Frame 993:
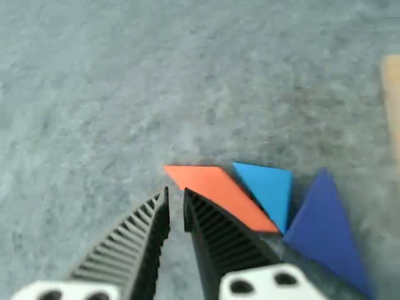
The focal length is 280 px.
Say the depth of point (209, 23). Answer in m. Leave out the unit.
0.205
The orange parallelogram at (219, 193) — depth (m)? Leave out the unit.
0.157
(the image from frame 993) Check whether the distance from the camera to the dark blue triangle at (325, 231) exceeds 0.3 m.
No.
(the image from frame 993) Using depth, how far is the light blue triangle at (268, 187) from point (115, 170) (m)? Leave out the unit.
0.095
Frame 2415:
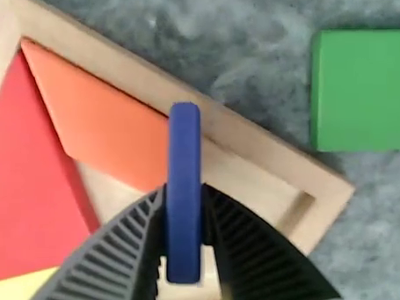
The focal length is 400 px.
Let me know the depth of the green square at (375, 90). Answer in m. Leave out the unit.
0.116
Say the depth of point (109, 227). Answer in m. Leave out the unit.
0.102
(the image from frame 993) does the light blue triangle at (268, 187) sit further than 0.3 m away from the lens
No.
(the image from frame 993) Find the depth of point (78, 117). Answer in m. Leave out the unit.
0.200
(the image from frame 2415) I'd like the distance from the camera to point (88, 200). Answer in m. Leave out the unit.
0.134
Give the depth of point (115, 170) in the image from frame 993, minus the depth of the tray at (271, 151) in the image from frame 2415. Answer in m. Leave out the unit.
0.056
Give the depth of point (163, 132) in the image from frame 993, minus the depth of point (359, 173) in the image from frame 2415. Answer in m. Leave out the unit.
0.049
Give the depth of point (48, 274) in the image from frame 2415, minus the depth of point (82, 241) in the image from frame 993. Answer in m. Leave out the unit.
-0.031
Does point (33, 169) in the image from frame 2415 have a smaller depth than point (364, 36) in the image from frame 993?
Yes.
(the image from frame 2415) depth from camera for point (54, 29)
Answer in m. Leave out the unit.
0.113
